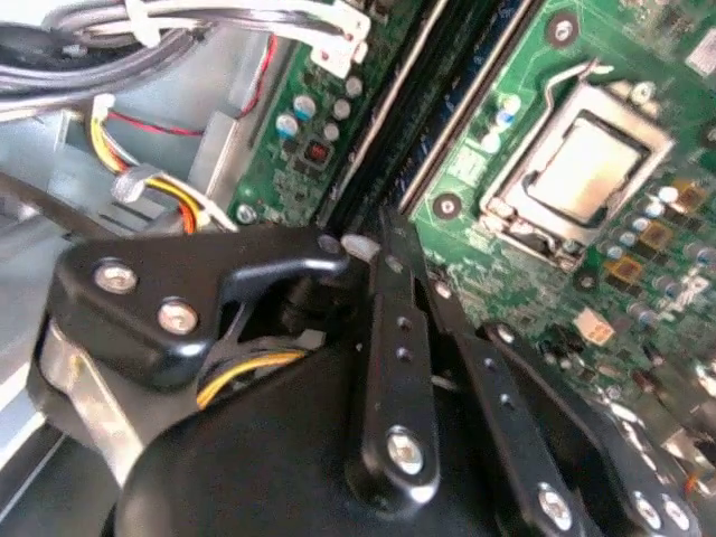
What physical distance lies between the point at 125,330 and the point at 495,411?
0.214 ft

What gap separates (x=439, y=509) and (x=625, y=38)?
17.0 centimetres

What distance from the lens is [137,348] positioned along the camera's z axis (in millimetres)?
69

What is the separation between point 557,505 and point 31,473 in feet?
0.559

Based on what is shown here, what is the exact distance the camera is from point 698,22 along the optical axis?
0.505 feet

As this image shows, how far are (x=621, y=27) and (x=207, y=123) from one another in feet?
0.529

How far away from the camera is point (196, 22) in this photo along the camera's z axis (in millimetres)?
113

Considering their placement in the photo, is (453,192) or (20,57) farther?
(453,192)

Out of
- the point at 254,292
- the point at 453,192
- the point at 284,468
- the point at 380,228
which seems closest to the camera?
the point at 284,468

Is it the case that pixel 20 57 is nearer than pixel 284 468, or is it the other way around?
pixel 284 468

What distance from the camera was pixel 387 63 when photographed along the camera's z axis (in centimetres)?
15.8

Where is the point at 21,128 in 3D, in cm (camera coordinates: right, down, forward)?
(-9.2, -3.8, 12.1)

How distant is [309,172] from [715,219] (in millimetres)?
173

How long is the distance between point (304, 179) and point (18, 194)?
3.79 inches

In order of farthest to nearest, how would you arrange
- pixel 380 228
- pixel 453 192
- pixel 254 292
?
1. pixel 453 192
2. pixel 380 228
3. pixel 254 292

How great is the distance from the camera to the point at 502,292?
20.5 centimetres

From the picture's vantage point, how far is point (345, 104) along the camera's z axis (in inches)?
6.24

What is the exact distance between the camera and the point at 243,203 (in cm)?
18.8

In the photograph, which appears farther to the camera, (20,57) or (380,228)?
(380,228)

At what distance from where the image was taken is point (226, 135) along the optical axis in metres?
0.181

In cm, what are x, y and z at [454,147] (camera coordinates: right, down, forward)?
(3.8, -4.6, 17.3)

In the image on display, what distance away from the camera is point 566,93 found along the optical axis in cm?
16.4

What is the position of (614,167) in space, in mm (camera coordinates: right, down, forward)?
(101, -38, 172)
